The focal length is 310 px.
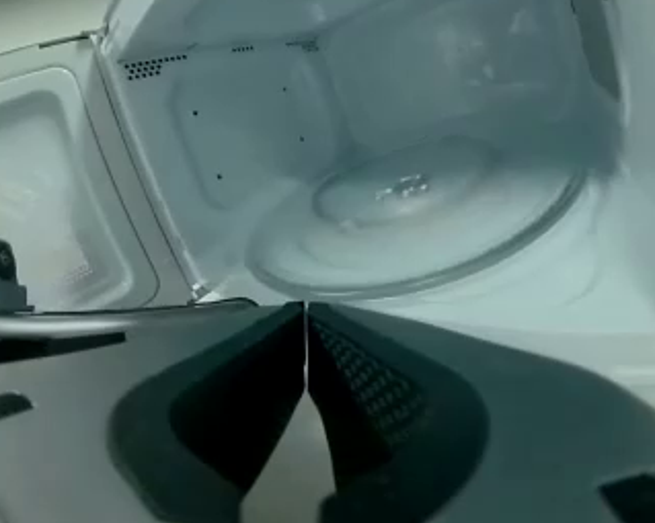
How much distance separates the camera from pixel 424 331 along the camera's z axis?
93mm

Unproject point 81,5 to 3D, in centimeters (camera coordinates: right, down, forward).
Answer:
(-235.8, -220.9, 170.1)

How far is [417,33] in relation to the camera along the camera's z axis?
26.7 cm

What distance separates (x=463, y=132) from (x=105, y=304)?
38.5 cm

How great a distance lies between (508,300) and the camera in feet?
0.384

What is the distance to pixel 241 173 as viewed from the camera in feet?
0.960

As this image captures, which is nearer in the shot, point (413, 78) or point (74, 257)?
point (74, 257)

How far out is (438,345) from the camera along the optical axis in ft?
0.281

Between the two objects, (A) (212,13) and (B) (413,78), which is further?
(B) (413,78)

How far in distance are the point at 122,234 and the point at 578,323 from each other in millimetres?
269

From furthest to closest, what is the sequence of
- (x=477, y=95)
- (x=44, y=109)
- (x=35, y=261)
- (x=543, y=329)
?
(x=477, y=95) > (x=35, y=261) > (x=44, y=109) > (x=543, y=329)

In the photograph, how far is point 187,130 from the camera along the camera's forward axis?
0.764 ft

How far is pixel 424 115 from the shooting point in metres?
0.329

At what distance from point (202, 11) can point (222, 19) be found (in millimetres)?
38

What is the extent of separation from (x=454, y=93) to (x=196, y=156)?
27.9cm

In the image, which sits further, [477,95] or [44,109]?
[477,95]

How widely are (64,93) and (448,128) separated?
376 millimetres

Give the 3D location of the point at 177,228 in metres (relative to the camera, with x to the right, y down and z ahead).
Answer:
(-0.121, -0.022, 0.236)

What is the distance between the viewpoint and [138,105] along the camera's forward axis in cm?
19.2

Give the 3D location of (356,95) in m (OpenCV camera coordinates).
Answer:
(0.040, -0.208, 0.353)

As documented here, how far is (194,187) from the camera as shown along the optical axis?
0.247 meters

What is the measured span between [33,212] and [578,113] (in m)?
0.454

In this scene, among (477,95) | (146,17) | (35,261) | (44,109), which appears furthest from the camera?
(477,95)
